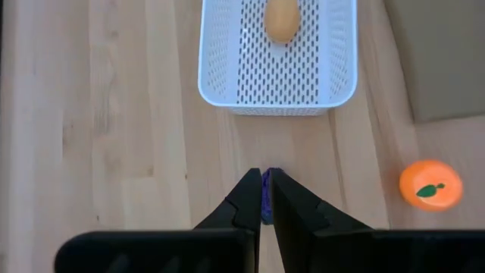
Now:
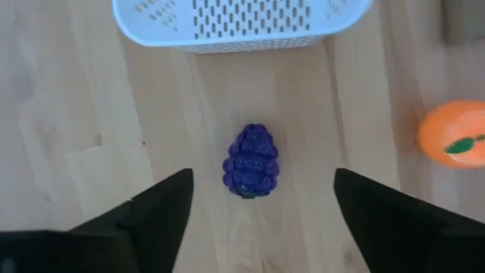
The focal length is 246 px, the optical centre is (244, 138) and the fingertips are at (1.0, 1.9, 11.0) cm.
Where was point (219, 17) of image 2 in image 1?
[255, 92]
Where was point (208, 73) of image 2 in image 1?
[243, 128]
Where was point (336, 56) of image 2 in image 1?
[336, 123]
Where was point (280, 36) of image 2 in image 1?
[298, 106]
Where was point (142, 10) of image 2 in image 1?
[210, 84]
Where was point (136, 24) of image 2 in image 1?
[206, 91]
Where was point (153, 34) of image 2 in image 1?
[214, 98]
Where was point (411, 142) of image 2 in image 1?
[396, 192]
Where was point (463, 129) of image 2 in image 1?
[427, 178]
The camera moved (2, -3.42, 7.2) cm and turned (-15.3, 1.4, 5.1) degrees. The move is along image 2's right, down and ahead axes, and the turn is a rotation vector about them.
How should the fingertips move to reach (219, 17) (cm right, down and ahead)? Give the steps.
Same point in image 1: (255, 92)
Lens distortion: small
With the camera's turn undone = (255, 92) rotated by (15.3, -1.4, -5.1) degrees = (242, 18)
Disparity in x = 242 - 219 = 23 px
Pixels from centre = 242 - 244 = -2 px
Depth = (focal length * move right - pixels from centre * move ahead) / disparity = (246 * 2 - (-2) * 7.2) / 23 = (492 - (-14.4)) / 23 = 506.4 / 23 = 22.0 cm
Right of the camera = (x - centre x) * depth / focal length = (219 - 244) * 22.0 / 246 = -2.2 cm
Down from the camera = (y - centre y) * depth / focal length = (17 - 138) * 22.0 / 246 = -10.8 cm
Offset = (right, down, depth) - fingertips = (-2.2, -10.8, 22.0) - (1.0, 1.9, 11.0) = (-3.2, -12.7, 11.0) cm
Between the fingers? no
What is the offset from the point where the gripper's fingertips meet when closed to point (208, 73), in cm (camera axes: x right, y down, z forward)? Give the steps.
Same point in image 1: (243, 128)
Lens distortion: small
With the camera's turn undone = (243, 128) rotated by (15.3, -1.4, -5.1) degrees = (233, 60)
Disparity in x = 233 - 208 = 25 px
Pixels from centre = 233 - 244 = -11 px
Depth = (focal length * move right - pixels from centre * move ahead) / disparity = (246 * 2 - (-11) * 7.2) / 25 = (492 - (-79.2)) / 25 = 571.2 / 25 = 22.8 cm
Right of the camera = (x - centre x) * depth / focal length = (208 - 244) * 22.8 / 246 = -3.3 cm
Down from the camera = (y - centre y) * depth / focal length = (73 - 138) * 22.8 / 246 = -6.0 cm
Offset = (right, down, depth) - fingertips = (-3.3, -6.0, 22.8) - (1.0, 1.9, 11.0) = (-4.3, -7.9, 11.8) cm
Between the fingers? no
